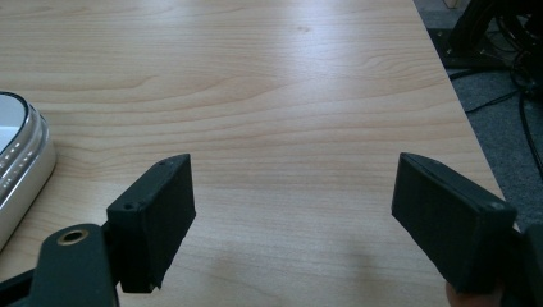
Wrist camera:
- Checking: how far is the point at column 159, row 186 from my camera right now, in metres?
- 0.074 metres.
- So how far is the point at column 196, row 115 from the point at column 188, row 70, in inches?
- 1.8 inches.
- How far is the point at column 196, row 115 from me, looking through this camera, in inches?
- 6.7 inches.
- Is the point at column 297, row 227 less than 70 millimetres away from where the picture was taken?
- Nope.
